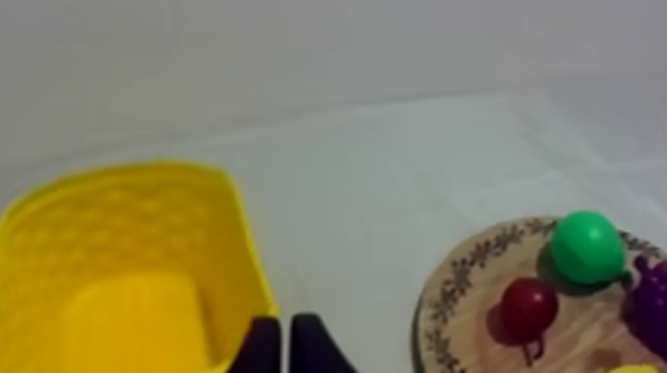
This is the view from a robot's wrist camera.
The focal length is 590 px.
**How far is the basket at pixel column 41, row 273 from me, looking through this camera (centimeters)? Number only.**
43.7

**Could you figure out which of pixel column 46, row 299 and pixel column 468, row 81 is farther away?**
pixel column 468, row 81

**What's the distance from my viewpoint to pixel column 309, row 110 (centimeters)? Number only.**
75.8

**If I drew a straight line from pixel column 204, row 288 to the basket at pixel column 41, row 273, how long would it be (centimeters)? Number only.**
14.1

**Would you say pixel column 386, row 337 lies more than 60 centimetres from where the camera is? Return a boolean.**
false

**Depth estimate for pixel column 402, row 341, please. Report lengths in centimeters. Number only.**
47.8

